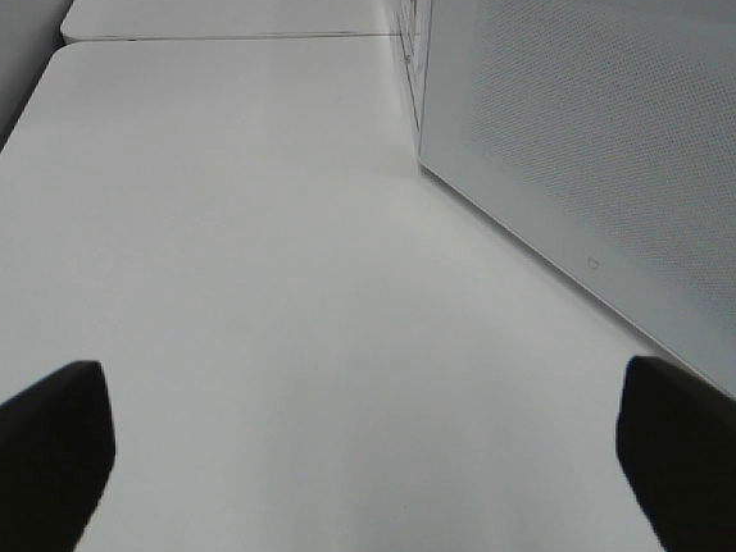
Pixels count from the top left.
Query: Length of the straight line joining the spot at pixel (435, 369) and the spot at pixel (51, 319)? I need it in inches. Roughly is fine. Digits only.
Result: 10
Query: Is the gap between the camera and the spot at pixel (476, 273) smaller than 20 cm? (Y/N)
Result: N
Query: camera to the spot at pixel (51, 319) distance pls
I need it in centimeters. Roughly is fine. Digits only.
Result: 44
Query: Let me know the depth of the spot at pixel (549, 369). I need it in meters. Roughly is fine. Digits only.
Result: 0.41
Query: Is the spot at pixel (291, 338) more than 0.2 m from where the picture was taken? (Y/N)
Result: Y
